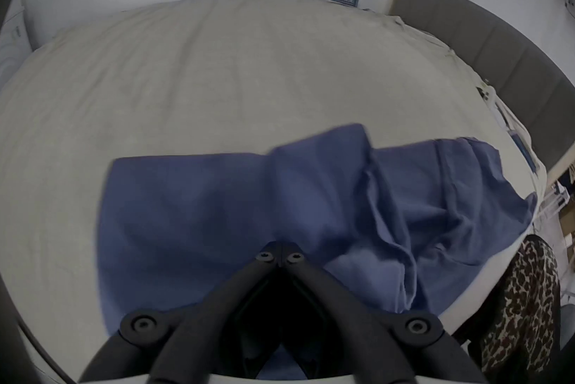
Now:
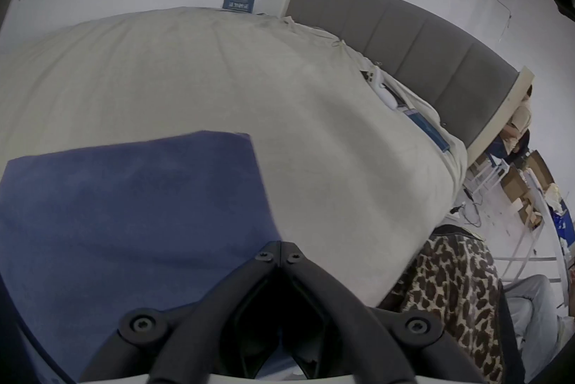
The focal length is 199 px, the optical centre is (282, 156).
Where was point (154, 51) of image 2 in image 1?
[322, 41]
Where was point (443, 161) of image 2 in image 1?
[532, 182]
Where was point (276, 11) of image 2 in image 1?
[379, 8]
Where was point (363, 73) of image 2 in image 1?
[479, 90]
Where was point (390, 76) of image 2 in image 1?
[497, 96]
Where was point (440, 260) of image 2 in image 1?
[527, 259]
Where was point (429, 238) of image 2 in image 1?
[523, 241]
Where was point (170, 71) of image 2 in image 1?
[357, 67]
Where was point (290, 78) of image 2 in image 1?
[441, 92]
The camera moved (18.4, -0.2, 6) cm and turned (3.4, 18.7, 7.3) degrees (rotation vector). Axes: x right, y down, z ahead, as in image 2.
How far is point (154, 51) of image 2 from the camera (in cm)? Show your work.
In image 1: (322, 41)
Lens distortion: too large to triangulate
Depth ≈ 30.4 cm
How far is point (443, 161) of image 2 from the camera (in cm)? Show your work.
In image 1: (532, 182)
Lens distortion: too large to triangulate
Depth ≈ 35.9 cm
